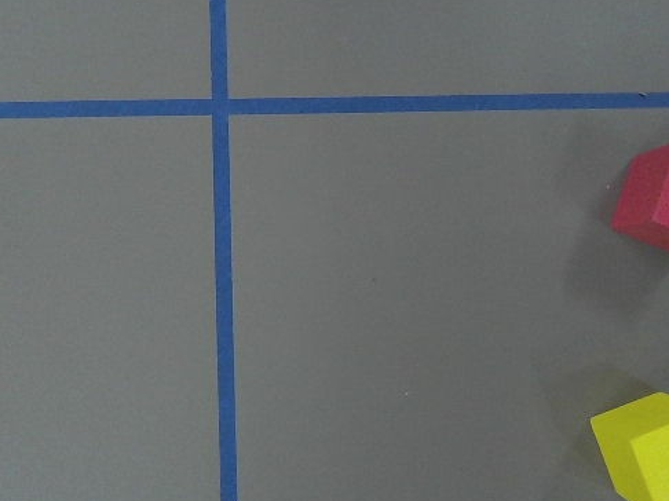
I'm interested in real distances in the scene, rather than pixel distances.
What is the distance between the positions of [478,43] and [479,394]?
0.219 meters

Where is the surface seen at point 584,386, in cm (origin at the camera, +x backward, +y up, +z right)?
(-40.1, -8.4, 15.5)

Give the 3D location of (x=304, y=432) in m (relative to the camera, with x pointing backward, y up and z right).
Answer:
(-0.390, -0.111, -0.018)

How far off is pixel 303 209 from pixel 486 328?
0.135m

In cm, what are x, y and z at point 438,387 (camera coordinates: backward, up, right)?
(-39.5, -8.4, 6.4)

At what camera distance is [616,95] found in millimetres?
405

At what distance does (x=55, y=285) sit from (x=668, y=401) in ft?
1.219

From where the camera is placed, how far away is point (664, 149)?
1.208ft

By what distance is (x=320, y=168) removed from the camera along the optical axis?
0.393 meters

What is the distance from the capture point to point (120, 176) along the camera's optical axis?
1.265 feet

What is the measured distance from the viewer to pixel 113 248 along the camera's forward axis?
0.385 m

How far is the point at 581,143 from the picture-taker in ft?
1.321

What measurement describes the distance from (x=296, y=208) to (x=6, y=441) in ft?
0.726

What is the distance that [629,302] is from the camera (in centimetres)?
40.3

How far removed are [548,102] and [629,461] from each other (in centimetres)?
21.7

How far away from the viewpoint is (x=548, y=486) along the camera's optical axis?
398 millimetres

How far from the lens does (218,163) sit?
0.389m

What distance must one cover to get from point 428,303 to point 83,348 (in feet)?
0.691
